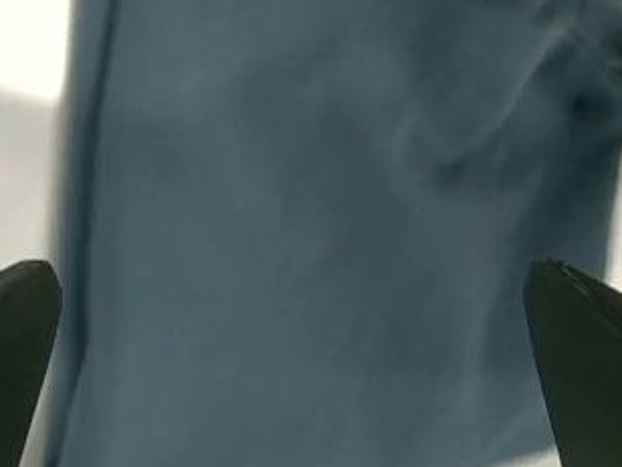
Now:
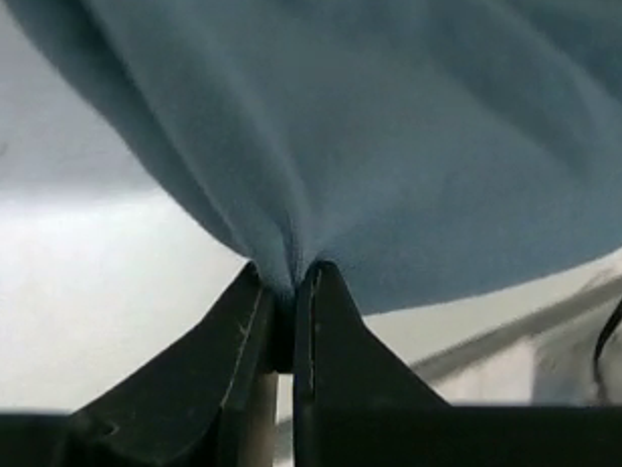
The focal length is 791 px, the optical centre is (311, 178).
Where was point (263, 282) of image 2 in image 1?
on the gripper
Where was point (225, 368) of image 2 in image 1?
on the gripper
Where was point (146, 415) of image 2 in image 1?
on the gripper
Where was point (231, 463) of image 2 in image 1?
on the gripper
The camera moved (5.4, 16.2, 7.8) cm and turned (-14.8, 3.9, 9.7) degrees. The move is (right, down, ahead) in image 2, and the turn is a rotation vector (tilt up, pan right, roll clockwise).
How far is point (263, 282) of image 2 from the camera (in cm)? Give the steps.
Same point in image 1: it moves with the camera, so can't triangulate
Estimated depth ~ 13.2 cm
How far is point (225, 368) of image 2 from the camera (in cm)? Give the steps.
Same point in image 1: it moves with the camera, so can't triangulate
Estimated depth ~ 9.3 cm
